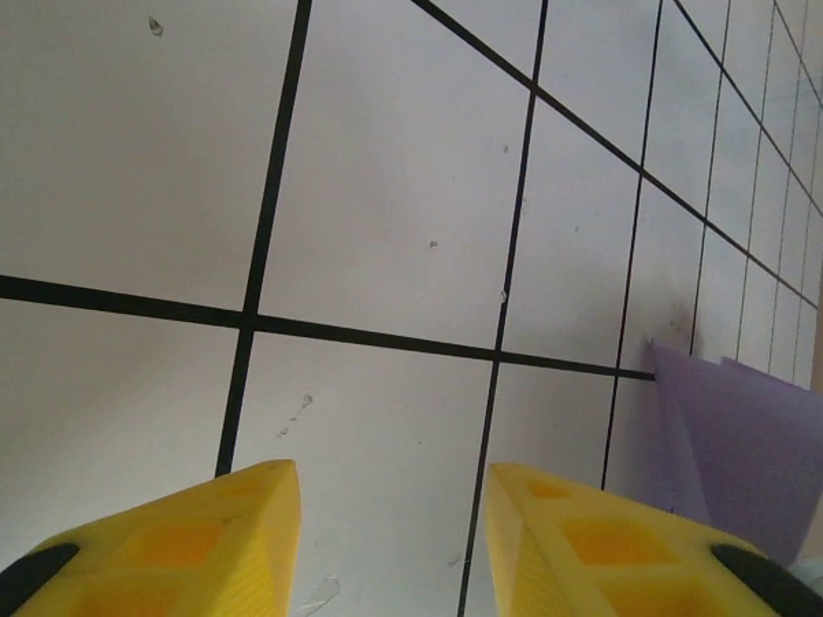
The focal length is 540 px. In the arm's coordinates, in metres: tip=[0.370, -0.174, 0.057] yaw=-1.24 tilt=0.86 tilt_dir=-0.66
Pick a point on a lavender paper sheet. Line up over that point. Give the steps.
Lavender paper sheet: at (742, 431)
Where the gripper would land: (249, 431)
Offset right in the picture ≈ 0.272 m
Offset up in the picture ≈ -0.048 m
Picture right, in the arm's axes = (cos(yaw), sin(yaw)) = (cos(-1.24), sin(-1.24)) = (0.325, -0.946)
Picture up, in the arm's axes = (-sin(yaw), cos(yaw)) = (0.946, 0.325)
Move = offset right * picture right + offset up * picture up = 0.272 * (0.325, -0.946) + (-0.048) * (0.946, 0.325) = (0.043, -0.273) m
Target = tip + move = (0.370, -0.174) + (0.043, -0.273) = (0.413, -0.447) m
Length of the move = sqrt(0.043^2 + (-0.273)^2) = 0.276 m
Already lined up (within 0.02 m)? 0.276 >= 0.02, so no
